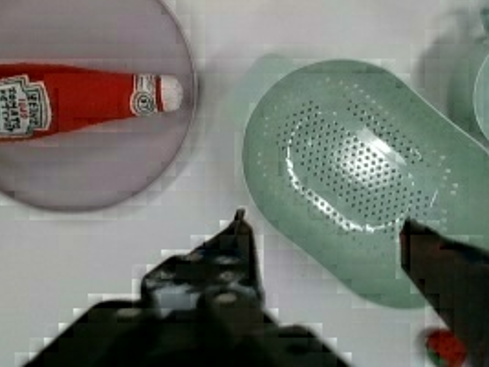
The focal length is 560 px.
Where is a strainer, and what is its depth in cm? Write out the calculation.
Location: (359, 160)
Edge pixels: (313, 255), (432, 108)
Size in pixels = sqrt((432 - 313)^2 + (255 - 108)^2) = 189 px
Real size: about 17.4 cm
Depth = focal length * real size / size in pixels = 560 * 17.4 / 189 = 51.6 cm
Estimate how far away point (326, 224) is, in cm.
54.6
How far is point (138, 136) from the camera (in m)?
0.568
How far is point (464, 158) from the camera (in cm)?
51.9
